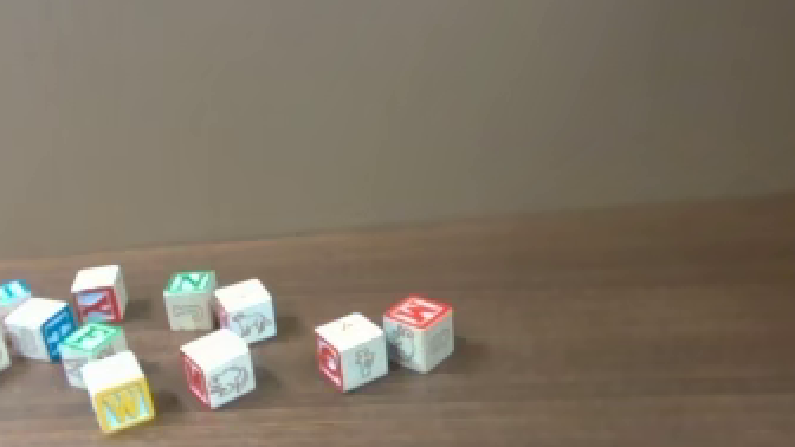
Ignore everything else; how wide is the pale whitish wooden letter cube at <353, 355> in centimetres? Roughly is fine. Just the number.
4
